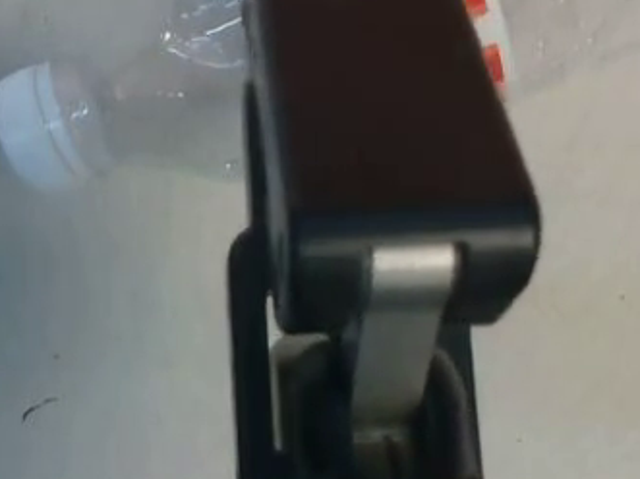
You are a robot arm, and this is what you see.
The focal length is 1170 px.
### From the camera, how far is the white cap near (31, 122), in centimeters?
~29.1 centimeters

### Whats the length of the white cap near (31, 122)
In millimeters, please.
~31 millimeters

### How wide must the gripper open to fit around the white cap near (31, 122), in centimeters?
~1.8 centimeters

